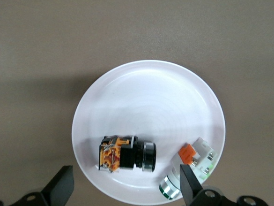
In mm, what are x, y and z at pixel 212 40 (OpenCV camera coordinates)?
(91, -74, 214)

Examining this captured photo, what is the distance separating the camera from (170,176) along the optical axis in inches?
8.76

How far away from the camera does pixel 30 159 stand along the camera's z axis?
23.9 centimetres

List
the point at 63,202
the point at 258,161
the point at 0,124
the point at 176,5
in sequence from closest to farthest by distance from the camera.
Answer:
the point at 63,202, the point at 176,5, the point at 0,124, the point at 258,161

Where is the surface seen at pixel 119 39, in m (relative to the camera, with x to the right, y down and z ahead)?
(-0.021, -0.075, 0.212)

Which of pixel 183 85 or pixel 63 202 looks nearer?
pixel 63 202

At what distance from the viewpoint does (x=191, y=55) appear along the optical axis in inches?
8.57

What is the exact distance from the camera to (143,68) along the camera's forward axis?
211 mm

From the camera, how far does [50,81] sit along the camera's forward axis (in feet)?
0.720

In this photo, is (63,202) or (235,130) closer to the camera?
(63,202)

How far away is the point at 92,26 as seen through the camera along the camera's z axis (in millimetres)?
208

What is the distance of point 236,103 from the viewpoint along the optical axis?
0.757ft

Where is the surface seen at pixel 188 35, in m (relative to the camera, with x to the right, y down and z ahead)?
(0.061, -0.080, 0.213)

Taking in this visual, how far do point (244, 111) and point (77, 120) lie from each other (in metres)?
0.211

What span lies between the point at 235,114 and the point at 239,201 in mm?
160

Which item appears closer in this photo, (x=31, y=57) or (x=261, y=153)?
(x=31, y=57)

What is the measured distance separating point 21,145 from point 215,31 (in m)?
0.282

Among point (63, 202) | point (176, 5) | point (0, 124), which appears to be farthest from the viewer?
point (0, 124)

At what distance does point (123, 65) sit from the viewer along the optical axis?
201 millimetres

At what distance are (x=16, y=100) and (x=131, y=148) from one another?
153 millimetres

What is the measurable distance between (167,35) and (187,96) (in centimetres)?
7.7

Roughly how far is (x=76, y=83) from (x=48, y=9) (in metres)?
0.089

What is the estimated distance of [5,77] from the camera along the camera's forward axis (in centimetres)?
21.7
